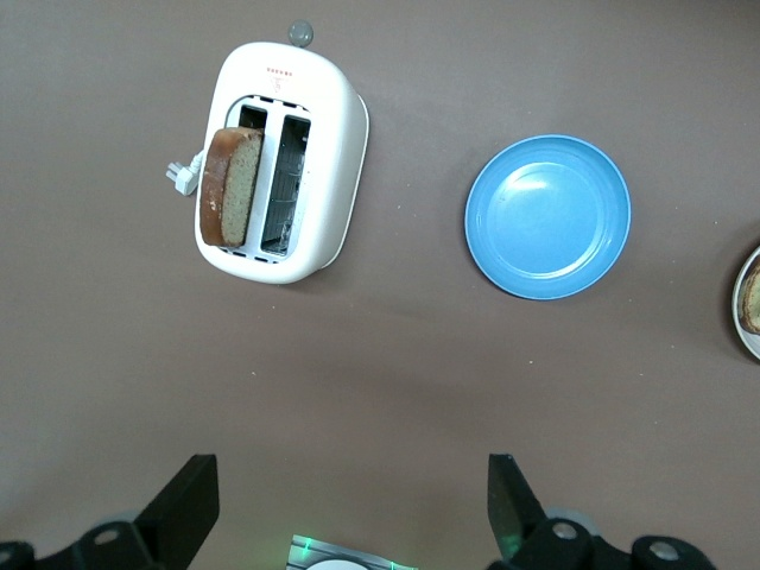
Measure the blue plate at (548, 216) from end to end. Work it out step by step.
Physical size ≈ 19.8 cm
Edge pixels: (548, 135), (548, 299)
Size in the image = 299 − 135 = 164 px
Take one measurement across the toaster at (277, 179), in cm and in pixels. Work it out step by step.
Physical size ≈ 21.6 cm
Edge pixels: (257, 281), (304, 49)
Size in the image = √((304 − 257)² + (281 − 49)²) = 237 px
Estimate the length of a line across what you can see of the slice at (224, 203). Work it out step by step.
Physical size ≈ 9.8 cm
Edge pixels: (217, 245), (238, 128)
Size in the image = √((238 − 217)² + (245 − 128)²) = 119 px
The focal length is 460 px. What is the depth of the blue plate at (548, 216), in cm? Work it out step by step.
Distance from the camera = focal length × physical size ÷ size in the image = 460 × 19.8 ÷ 164 = 55.5 cm
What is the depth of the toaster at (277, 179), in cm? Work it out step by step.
Distance from the camera = focal length × physical size ÷ size in the image = 460 × 21.6 ÷ 237 = 41.9 cm
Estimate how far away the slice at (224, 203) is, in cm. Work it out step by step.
Distance from the camera = focal length × physical size ÷ size in the image = 460 × 9.8 ÷ 119 = 37.9 cm
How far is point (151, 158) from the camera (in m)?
0.593
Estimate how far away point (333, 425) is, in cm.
65.1
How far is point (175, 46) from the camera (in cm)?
56.5
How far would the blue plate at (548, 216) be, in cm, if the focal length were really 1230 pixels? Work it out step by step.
Distance from the camera = focal length × physical size ÷ size in the image = 1230 × 19.8 ÷ 164 = 148.5 cm
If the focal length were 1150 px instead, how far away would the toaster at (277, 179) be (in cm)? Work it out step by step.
Distance from the camera = focal length × physical size ÷ size in the image = 1150 × 21.6 ÷ 237 = 104.8 cm
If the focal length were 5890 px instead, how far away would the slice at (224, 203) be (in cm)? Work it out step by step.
Distance from the camera = focal length × physical size ÷ size in the image = 5890 × 9.8 ÷ 119 = 485.1 cm
